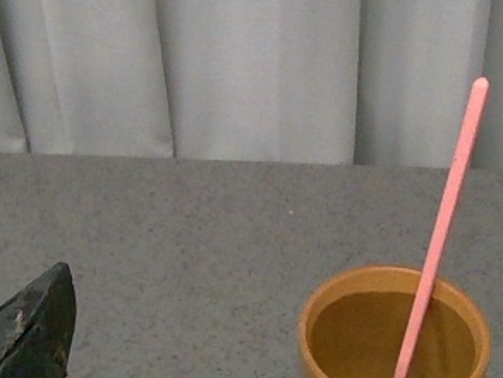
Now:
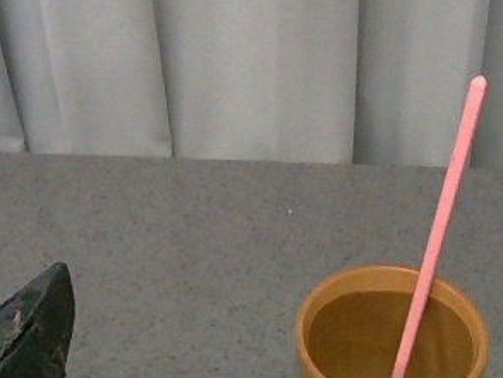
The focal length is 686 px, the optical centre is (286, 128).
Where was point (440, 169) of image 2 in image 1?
[441, 170]
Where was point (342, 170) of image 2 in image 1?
[343, 172]
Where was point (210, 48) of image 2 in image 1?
[211, 49]
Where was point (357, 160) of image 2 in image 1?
[359, 161]
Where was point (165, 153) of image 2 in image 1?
[167, 154]
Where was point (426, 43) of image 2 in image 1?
[427, 45]
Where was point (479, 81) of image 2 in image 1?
[481, 83]
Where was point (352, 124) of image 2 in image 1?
[353, 125]
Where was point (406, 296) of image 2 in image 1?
[408, 297]
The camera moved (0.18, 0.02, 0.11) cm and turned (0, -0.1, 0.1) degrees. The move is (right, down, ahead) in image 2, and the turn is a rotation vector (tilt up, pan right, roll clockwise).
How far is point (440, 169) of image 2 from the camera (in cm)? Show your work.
Match in image 1: (441, 170)
Lens distortion: small
Corrected for the turn = (441, 170) rotated by (0, 0.1, -0.1) degrees = (442, 170)
Disparity in x = 442 - 440 = 2 px, too small to triangulate
Depth by eye: about 62.5 cm
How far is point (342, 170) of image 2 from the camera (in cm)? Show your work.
Match in image 1: (343, 172)
Lens distortion: small
Corrected for the turn = (343, 172) rotated by (0, 0.1, -0.1) degrees = (344, 172)
Disparity in x = 344 - 342 = 2 px, too small to triangulate
Depth by eye: about 62.1 cm
